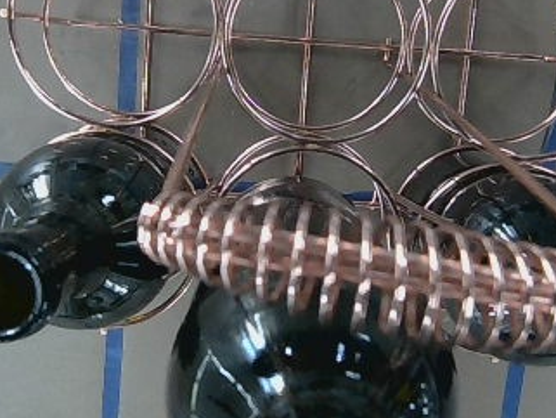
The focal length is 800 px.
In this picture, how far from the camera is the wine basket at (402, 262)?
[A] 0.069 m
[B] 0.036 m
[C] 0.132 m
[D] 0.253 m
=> C
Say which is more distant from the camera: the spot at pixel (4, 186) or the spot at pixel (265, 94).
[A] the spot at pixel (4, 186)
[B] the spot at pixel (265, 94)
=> B
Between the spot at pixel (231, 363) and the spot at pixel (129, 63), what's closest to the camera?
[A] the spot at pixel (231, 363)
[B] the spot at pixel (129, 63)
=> A
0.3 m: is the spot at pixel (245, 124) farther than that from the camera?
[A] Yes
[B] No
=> A
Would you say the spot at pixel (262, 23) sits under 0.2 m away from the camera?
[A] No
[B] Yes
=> A
